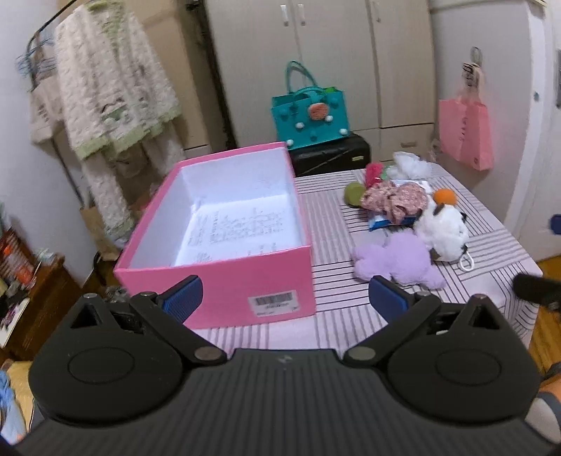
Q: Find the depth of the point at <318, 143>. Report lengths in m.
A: 1.035
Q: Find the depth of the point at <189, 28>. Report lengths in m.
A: 1.002
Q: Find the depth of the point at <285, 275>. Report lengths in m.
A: 0.237
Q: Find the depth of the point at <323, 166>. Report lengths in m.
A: 1.033
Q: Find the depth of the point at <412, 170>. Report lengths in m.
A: 0.447
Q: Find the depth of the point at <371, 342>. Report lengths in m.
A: 0.064
